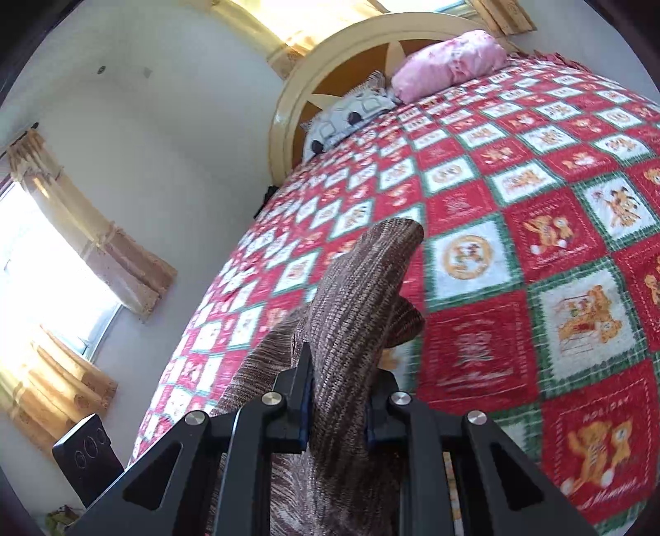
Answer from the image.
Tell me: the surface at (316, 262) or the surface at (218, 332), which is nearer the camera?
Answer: Closer: the surface at (316, 262)
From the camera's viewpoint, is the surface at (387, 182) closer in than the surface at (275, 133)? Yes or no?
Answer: Yes.
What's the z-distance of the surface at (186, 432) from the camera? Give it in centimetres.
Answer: Maybe 5.7 cm.
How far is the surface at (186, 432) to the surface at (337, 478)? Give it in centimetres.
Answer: Looks like 5.4 cm.
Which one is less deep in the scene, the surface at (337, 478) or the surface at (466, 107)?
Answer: The surface at (337, 478) is closer.
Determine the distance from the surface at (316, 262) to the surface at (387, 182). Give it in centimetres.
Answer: About 20.9 cm apart.
